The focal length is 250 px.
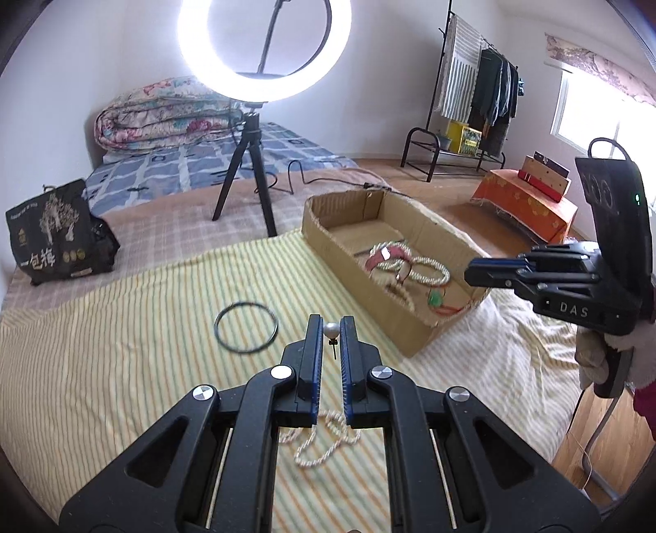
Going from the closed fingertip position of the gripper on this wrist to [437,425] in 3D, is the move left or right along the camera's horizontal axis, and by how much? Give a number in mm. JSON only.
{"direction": "right", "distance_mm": 34}

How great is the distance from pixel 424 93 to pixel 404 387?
8.179ft

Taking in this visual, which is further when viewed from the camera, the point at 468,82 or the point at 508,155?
the point at 508,155

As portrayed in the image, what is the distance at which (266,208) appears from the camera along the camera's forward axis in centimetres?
38.6

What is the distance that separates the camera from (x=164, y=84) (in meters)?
0.684

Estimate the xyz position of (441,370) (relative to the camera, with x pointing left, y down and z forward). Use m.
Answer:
(-0.123, 0.122, 0.238)

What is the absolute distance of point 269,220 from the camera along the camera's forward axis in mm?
393

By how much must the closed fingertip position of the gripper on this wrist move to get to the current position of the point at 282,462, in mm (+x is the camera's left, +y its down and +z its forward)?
(38, 131, 22)

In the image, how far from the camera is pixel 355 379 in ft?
0.251

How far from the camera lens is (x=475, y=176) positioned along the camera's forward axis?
90.90 inches

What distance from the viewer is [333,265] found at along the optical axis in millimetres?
325

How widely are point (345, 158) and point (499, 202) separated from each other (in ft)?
3.990

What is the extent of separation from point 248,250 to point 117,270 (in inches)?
8.59

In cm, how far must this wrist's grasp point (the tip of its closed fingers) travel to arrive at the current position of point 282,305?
16.6

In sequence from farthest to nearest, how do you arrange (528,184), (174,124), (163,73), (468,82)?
(468,82), (528,184), (163,73), (174,124)

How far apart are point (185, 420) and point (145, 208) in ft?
1.745

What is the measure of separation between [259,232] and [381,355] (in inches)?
10.75

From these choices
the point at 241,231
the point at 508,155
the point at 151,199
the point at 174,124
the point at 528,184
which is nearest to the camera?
the point at 241,231

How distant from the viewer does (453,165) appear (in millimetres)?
2376

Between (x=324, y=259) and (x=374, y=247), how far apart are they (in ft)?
0.270

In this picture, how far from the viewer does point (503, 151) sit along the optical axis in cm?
229.3

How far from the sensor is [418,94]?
1.816 metres

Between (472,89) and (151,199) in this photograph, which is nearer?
(151,199)

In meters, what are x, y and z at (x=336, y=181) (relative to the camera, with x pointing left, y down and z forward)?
(-0.018, -0.193, 0.613)

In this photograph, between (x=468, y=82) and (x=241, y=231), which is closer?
(x=241, y=231)

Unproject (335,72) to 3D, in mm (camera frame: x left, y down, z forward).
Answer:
(-42, -1315, 1438)

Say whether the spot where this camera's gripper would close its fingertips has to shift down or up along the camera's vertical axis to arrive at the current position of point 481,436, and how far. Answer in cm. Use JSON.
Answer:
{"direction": "down", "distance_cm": 1.6}
